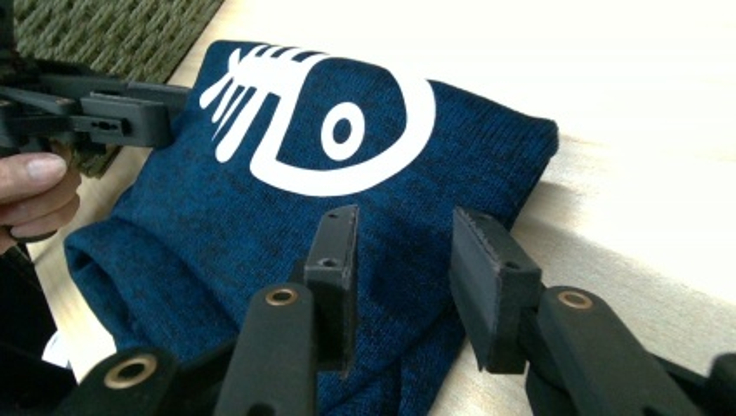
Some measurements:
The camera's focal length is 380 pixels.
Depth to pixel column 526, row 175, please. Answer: roughly 9.5 cm
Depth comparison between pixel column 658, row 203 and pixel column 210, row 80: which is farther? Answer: pixel column 210, row 80
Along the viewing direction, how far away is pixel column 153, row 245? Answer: roughly 18.7 cm
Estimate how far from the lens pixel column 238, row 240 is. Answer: roughly 16.3 cm
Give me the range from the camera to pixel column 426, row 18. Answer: roughly 19.3 cm
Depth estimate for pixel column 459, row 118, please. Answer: roughly 12.0 cm
